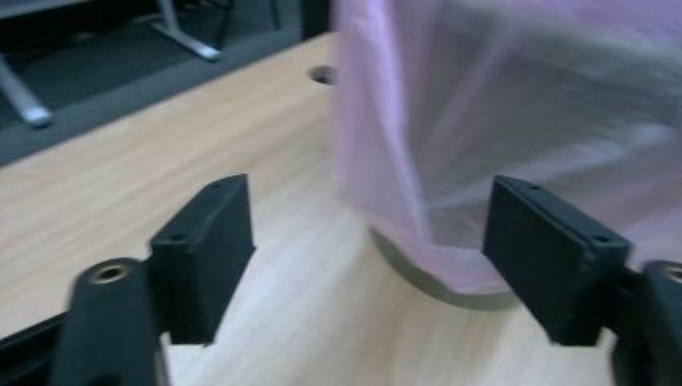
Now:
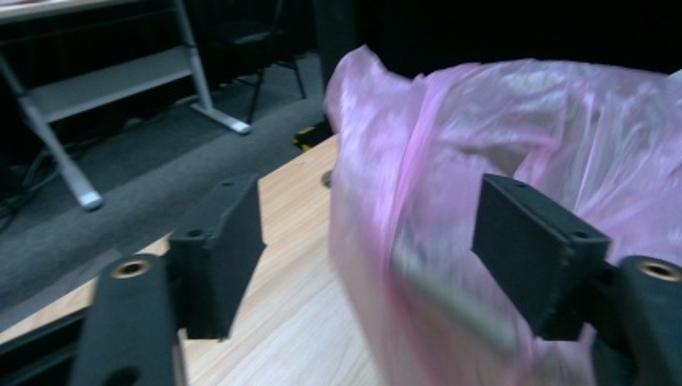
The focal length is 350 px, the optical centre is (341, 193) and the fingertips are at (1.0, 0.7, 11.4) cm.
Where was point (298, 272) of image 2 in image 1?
[286, 151]
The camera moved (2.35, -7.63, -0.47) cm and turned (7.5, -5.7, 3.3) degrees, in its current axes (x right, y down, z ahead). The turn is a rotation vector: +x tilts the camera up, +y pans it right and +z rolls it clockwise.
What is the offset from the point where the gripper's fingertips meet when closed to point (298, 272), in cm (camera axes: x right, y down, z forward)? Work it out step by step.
Same point in image 1: (286, 151)
Lens distortion: small
Without the rotation = (286, 151) rotated by (-7.5, 5.7, -3.3) degrees = (321, 199)
Disparity in y = 199 - 272 = -73 px
Pixels from centre = 199 - 193 = 6 px
Depth = (focal length * move down - pixels from centre * move ahead) / disparity = (350 * (-7.63) - 6 * (-0.47)) / (-73) = (-2670.5 - (-2.82)) / (-73) = -2667.68 / (-73) = 36.5 cm
Right of the camera = (x - centre x) * depth / focal length = (298 - 341) * 36.5 / 350 = -4.5 cm
Down from the camera = (y - centre y) * depth / focal length = (272 - 193) * 36.5 / 350 = 8.2 cm
From the fingertips = (right, down, depth) - fingertips = (-4.5, 8.2, 36.5) - (1.0, 0.7, 11.4) = (-5.5, 7.5, 25.1) cm
Between the fingers? no
